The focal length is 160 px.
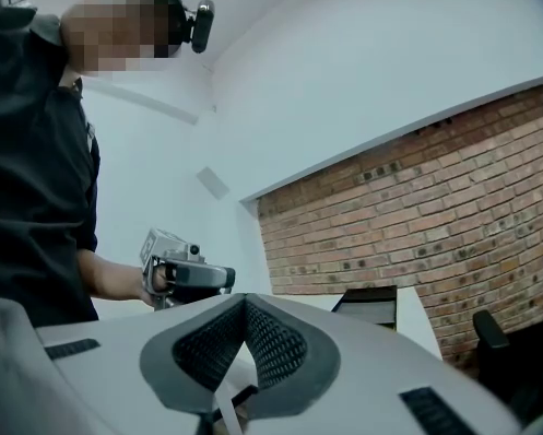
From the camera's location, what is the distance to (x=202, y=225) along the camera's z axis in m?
0.969

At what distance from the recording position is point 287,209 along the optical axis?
105.5cm

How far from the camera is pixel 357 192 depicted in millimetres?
815

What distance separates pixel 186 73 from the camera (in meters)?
1.111

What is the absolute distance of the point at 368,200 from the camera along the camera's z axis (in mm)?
782

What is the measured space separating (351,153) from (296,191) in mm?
390

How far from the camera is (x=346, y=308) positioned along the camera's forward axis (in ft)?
1.687

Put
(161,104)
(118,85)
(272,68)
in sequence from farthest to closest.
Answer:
1. (272,68)
2. (161,104)
3. (118,85)

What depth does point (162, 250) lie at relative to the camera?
0.734 ft

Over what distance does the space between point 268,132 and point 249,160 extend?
0.700ft

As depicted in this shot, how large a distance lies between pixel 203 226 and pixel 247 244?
301 millimetres

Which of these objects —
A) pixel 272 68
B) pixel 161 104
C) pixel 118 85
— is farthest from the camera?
pixel 272 68

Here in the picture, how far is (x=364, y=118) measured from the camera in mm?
658

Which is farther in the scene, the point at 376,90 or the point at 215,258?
the point at 215,258

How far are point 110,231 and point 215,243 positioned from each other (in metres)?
0.602

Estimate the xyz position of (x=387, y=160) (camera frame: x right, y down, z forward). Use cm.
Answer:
(58.3, -27.9, 72.8)

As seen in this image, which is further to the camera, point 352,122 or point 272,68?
point 272,68

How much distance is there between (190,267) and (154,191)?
81.9cm

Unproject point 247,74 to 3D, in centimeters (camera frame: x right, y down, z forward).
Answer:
(-16.6, -119.8, 111.2)

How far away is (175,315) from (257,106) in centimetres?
127.8

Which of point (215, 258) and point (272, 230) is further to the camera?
point (272, 230)

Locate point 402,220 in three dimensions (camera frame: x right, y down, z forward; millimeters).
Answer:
(618, 15, 686)

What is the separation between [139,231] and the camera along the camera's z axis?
25.45 inches
